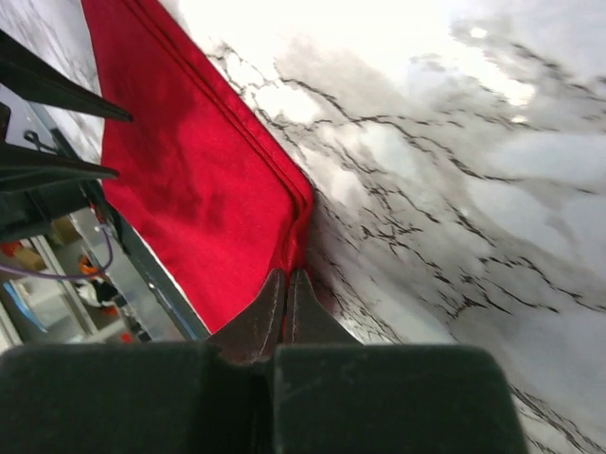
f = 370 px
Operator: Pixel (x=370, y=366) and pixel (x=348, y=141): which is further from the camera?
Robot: pixel (x=348, y=141)
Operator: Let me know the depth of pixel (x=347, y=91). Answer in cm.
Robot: 11.3
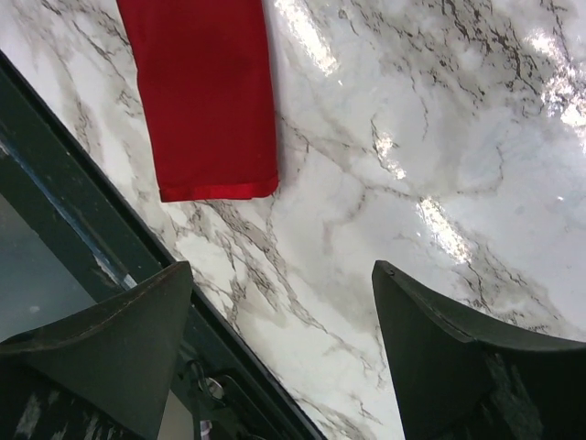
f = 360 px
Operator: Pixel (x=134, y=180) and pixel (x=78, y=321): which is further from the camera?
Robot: pixel (x=134, y=180)
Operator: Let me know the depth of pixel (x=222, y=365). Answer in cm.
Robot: 34.1
